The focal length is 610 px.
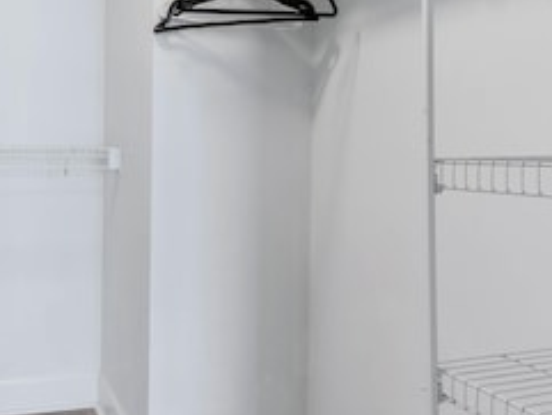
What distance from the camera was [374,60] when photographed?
73.7 inches

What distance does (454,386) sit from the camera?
1.19 meters

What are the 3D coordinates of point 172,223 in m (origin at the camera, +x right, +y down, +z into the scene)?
(-0.34, 0.05, 1.96)

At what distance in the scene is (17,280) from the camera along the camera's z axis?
2459mm

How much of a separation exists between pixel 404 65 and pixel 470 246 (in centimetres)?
52

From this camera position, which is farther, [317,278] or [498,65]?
[317,278]

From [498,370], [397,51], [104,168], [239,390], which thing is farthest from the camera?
[104,168]

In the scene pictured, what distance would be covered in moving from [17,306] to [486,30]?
2020 millimetres

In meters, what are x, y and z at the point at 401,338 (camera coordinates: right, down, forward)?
(0.32, 0.35, 1.83)

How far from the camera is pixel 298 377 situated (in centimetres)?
223

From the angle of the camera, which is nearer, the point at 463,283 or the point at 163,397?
the point at 463,283

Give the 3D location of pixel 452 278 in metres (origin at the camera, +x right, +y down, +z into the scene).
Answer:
(0.41, 0.16, 1.66)

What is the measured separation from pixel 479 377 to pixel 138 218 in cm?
116

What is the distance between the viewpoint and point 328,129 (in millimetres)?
2075

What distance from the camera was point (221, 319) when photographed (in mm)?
2067

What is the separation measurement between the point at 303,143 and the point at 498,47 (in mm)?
785

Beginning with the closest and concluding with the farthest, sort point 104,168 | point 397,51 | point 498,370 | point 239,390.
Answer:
point 498,370, point 397,51, point 239,390, point 104,168

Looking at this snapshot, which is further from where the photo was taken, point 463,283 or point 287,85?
point 287,85

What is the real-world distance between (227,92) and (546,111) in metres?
0.94

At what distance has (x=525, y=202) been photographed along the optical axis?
147cm

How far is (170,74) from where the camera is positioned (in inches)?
74.9

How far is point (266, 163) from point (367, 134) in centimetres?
36

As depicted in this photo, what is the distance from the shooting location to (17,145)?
2.40 metres
